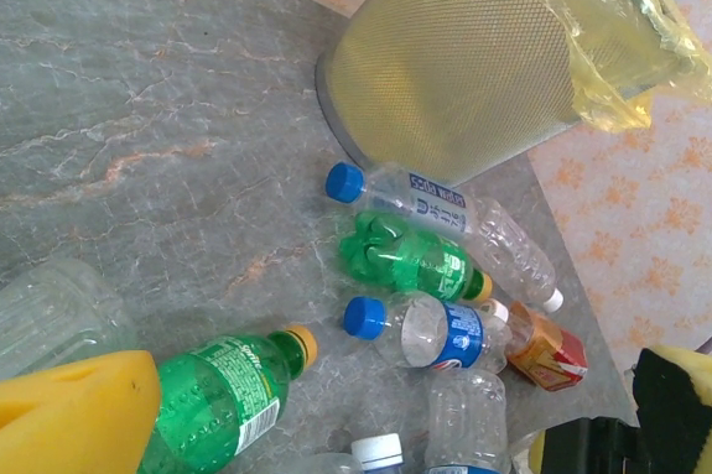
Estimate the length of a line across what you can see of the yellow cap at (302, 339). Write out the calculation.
Actual span ≈ 2.6 cm
Opposite edges: (295, 324), (313, 361)
Span in pixels = √((313 − 295)² + (361 − 324)²) = 41 px
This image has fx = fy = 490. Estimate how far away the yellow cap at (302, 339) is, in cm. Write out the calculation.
Depth = focal length × actual span ÷ span in pixels = 490 × 2.6 ÷ 41 = 31.1 cm
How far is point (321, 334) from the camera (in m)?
0.364
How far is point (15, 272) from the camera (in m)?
0.249
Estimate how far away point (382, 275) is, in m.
0.389
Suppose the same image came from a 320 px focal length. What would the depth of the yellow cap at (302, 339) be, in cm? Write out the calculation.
Depth = focal length × actual span ÷ span in pixels = 320 × 2.6 ÷ 41 = 20.3 cm
